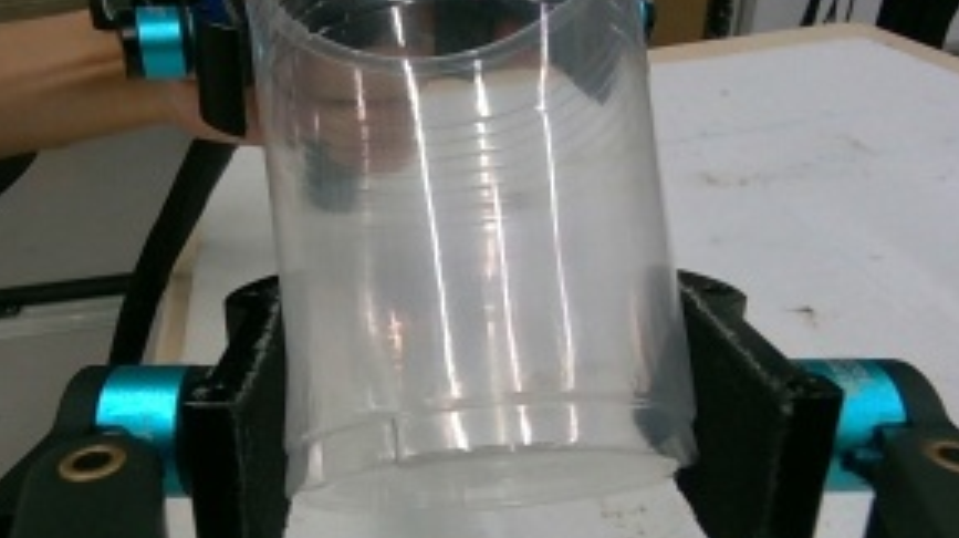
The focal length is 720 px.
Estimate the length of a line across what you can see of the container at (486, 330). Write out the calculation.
Actual span ≈ 4.7 cm
Edge pixels: (273, 212), (656, 168)
Apparent span = √((656 − 273)² + (212 − 168)²) = 386 px
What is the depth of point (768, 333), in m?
0.286
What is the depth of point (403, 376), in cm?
7.8
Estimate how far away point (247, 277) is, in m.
0.371
